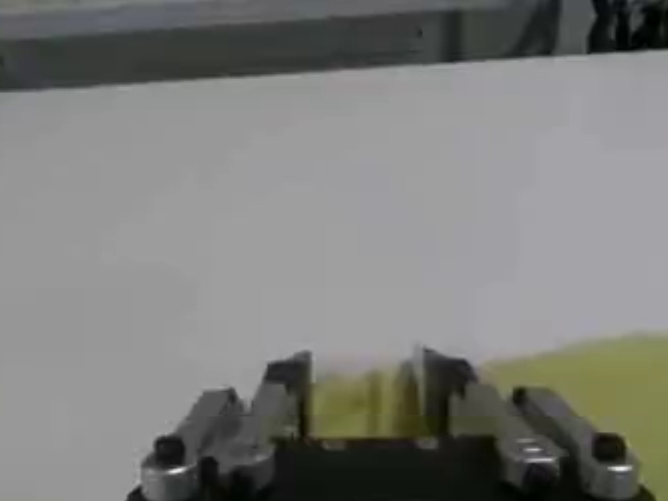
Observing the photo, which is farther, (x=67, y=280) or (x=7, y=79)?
(x=7, y=79)

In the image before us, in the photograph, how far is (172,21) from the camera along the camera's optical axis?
0.852m

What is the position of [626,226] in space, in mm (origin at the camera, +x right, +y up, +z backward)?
(133, 11, -303)

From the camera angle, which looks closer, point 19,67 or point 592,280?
point 592,280

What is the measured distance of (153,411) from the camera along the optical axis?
22.5 centimetres

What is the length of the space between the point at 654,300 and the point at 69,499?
221 mm

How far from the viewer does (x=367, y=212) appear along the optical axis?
0.319 meters

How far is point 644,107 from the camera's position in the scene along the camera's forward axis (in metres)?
0.401

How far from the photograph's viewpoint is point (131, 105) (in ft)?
1.399

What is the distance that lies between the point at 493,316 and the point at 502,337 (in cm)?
1.1

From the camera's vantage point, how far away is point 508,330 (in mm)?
251

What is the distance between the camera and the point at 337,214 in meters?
0.318

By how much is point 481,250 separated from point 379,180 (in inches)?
2.94

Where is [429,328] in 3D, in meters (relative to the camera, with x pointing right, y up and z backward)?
(0.036, -0.029, -0.254)

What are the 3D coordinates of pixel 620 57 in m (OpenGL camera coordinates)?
(0.205, 0.138, -0.468)

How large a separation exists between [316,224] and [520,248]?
92 mm

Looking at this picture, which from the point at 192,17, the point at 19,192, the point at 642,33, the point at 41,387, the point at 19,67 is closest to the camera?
the point at 41,387

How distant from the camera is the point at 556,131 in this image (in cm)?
38.0

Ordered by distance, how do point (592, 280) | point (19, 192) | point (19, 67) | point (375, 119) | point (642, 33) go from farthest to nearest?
point (19, 67)
point (642, 33)
point (375, 119)
point (19, 192)
point (592, 280)

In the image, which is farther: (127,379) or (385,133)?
(385,133)

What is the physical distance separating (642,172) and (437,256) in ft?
0.439

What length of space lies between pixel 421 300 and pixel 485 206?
0.078 meters

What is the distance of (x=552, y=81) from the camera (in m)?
0.438
